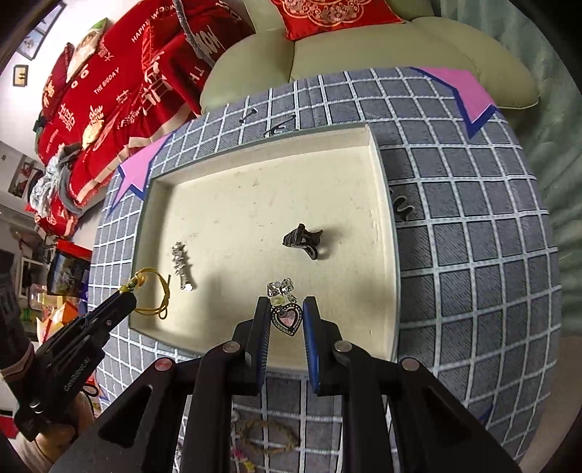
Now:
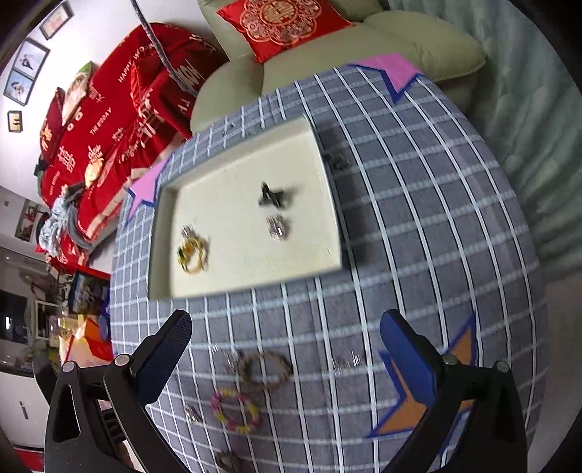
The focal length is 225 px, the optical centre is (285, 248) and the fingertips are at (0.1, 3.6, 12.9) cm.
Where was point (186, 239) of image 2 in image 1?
[176, 261]
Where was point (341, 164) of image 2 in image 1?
[402, 208]
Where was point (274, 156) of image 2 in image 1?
[311, 170]
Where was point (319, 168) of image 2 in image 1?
[376, 207]
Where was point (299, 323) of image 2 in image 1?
[317, 404]
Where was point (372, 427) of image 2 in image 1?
out of view
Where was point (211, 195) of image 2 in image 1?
[217, 204]
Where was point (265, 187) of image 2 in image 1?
[301, 227]
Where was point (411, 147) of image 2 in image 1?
[485, 207]
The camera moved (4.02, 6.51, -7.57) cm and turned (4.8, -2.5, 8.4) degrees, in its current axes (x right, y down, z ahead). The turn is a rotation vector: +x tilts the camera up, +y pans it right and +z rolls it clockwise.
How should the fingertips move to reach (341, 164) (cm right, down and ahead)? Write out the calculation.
Match in image 1: (402, 208)
Lens distortion: too large to triangulate
Depth by eye ≈ 25.3 cm
Right of the camera ≈ 6.8 cm
Down from the camera ≈ -10.2 cm
From the fingertips = (right, down, depth) − fingertips = (6.8, -10.2, 25.3) − (0.1, 3.6, 12.9) = (6.7, -13.8, 12.4) cm
Between the fingers? no
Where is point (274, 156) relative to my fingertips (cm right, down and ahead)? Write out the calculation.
Match in image 1: (311, 170)
Lens distortion: small
Without the rotation = (311, 170) rotated by (-4.8, 2.5, -8.4) degrees = (310, 187)
Parallax in x = 310 − 274 = 36 px
Pixels from centre = 310 − 285 = 25 px
Depth = (focal length × move right − pixels from centre × move ahead) ÷ parallax = (225 × 4.02 − 25 × (-7.57)) ÷ 36 = (904.5 − (-189.25)) ÷ 36 = 1093.75 ÷ 36 = 30.4 cm
Right of the camera ≈ -1.5 cm
Down from the camera ≈ -13.2 cm
From the fingertips = (right, down, depth) − fingertips = (-1.5, -13.2, 30.4) − (0.1, 3.6, 12.9) = (-1.6, -16.8, 17.5) cm
Between the fingers? no
